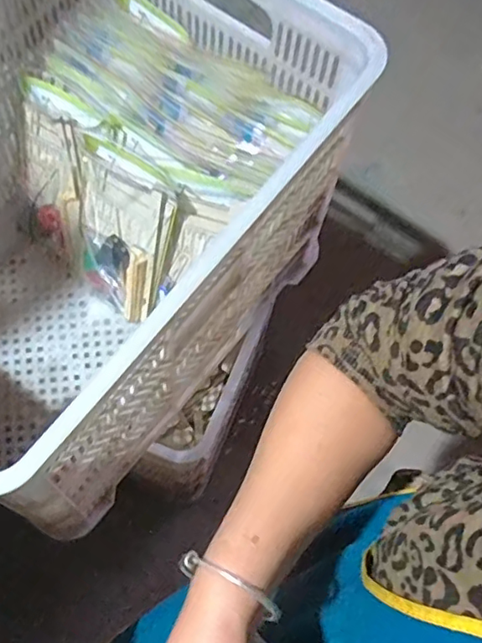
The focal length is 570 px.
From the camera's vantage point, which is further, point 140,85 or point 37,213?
point 37,213

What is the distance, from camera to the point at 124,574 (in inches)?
37.54

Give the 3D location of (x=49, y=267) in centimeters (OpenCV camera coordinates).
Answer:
(-28.9, -6.8, 86.9)

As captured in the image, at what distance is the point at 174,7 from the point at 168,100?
0.396 feet

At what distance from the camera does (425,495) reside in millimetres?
341

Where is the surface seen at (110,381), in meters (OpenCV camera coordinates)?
(-0.129, 0.063, 0.545)

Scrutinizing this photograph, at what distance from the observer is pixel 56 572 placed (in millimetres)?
901

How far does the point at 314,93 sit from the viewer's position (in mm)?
768

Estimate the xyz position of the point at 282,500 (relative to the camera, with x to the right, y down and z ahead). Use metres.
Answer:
(0.023, 0.104, 0.311)

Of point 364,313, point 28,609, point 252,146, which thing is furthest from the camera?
point 28,609

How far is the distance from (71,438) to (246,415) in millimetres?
656

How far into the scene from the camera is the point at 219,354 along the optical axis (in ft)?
2.600

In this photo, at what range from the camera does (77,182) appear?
2.648 feet

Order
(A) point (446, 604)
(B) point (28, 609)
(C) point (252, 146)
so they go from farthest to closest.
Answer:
(B) point (28, 609) > (C) point (252, 146) > (A) point (446, 604)

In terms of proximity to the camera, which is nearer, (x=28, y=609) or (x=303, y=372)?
(x=303, y=372)

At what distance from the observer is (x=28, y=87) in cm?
79.5

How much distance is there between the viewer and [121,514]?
974 mm

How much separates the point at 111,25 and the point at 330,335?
0.621 m

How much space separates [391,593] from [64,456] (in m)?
0.336

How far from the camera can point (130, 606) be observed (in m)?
0.928

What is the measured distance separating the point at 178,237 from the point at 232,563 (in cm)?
57.2

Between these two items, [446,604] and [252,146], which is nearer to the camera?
[446,604]

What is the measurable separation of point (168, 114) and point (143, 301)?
9.01 inches
